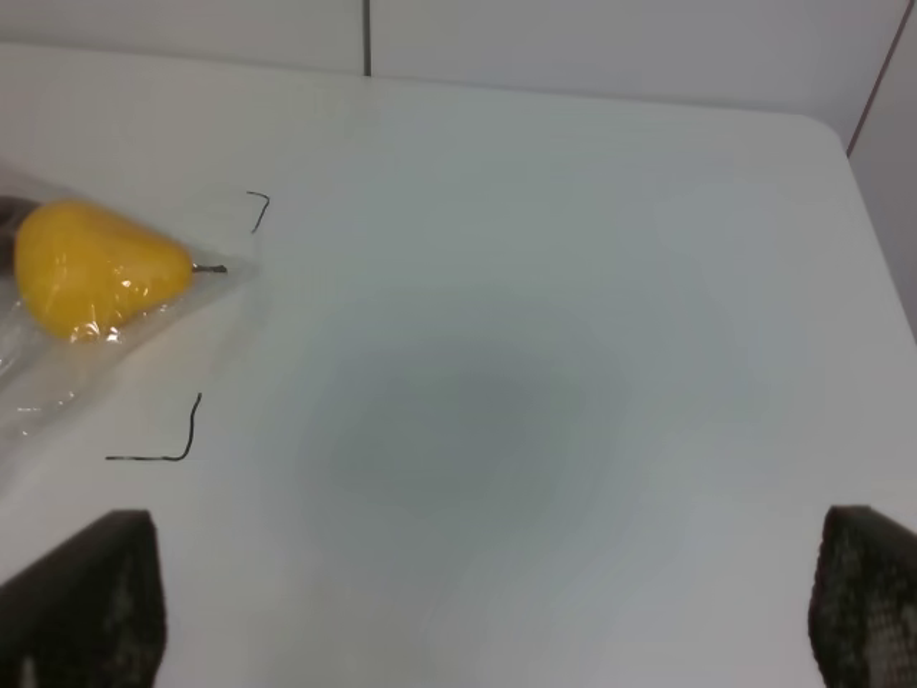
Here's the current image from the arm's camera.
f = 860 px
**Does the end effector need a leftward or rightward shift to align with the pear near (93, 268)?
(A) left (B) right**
(A)

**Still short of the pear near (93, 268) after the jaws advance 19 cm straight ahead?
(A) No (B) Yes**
(B)

